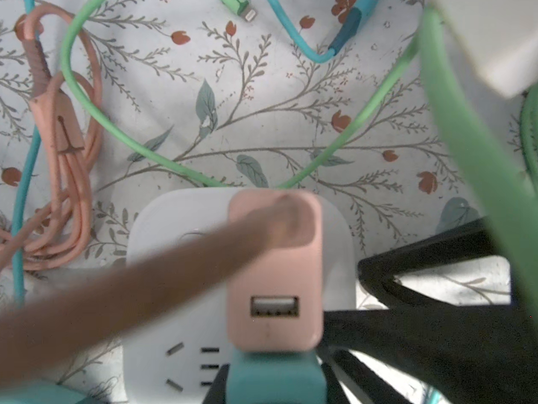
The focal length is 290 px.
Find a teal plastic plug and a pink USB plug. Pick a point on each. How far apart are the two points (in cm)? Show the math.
Teal plastic plug: at (276, 383), depth ≈ 7.3 cm
Pink USB plug: at (274, 299), depth ≈ 7.5 cm
Difference in the image plane ≈ 1.9 cm
Depth difference = 7.5 − 7.3 = 0.2 cm
Total distance = √(difference in the image plane² + depth difference²) = √(1.9² + 0.2²) = 1.9 cm
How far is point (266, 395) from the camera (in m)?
0.07
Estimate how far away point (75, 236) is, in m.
0.14
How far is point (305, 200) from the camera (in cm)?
7.7
